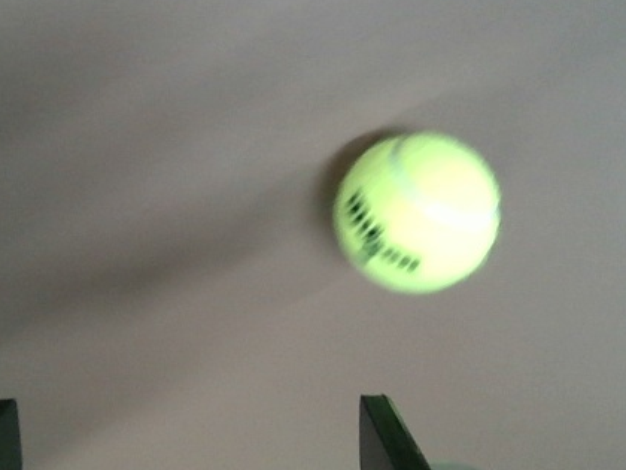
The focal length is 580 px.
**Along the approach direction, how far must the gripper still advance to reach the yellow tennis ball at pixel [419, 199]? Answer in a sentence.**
Depth-wise, along the approach, the yellow tennis ball at pixel [419, 199] lies in front of the fingers by 0.073 m.

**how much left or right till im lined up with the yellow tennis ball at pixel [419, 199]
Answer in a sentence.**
Measured left/right from the fingertips, the yellow tennis ball at pixel [419, 199] sits 0.088 m to the right.

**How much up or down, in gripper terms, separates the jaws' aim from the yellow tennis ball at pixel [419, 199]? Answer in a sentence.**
Aligning the fingers with the yellow tennis ball at pixel [419, 199], as seen in the wrist camera, takes a vertical move of 0.051 m up.

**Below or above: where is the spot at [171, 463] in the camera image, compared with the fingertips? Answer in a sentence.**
In the camera image, the spot at [171, 463] is below the fingertips.

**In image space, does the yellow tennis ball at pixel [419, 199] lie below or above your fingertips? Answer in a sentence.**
In the image, the yellow tennis ball at pixel [419, 199] is above the fingertips.

